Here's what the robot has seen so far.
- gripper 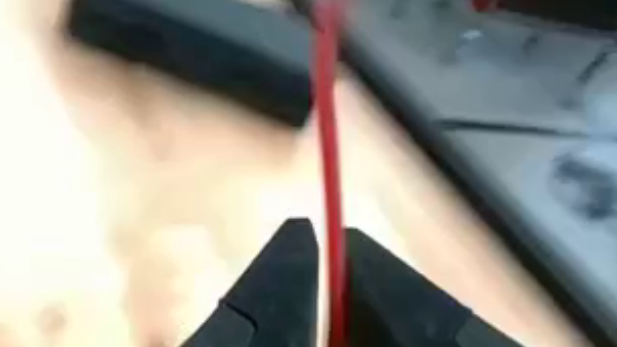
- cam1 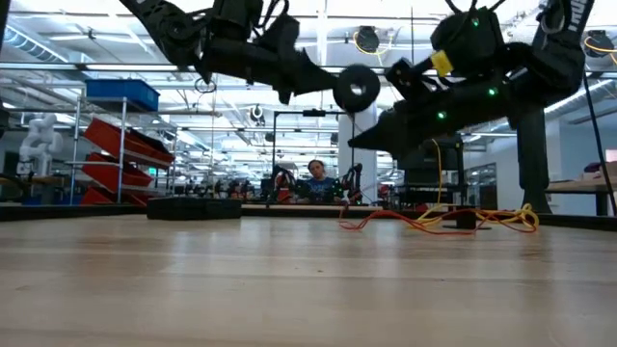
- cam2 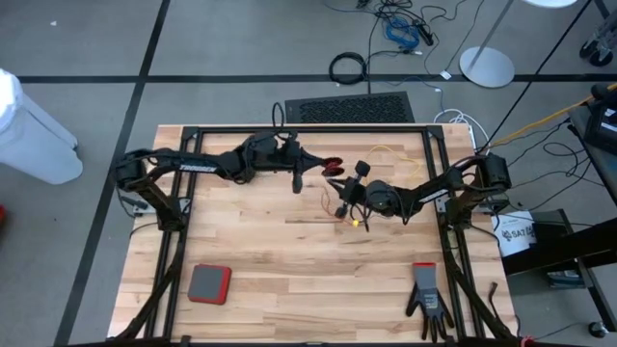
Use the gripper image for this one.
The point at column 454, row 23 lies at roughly 317.4 cm from the camera.
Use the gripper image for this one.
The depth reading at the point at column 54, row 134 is 30.0 cm.
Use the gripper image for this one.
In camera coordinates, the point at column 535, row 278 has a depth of 37.4 cm.
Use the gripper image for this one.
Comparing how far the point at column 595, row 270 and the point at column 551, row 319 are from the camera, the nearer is the point at column 551, row 319.
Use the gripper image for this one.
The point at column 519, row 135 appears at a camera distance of 261.9 cm.
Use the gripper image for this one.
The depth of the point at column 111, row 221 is 27.3 cm.
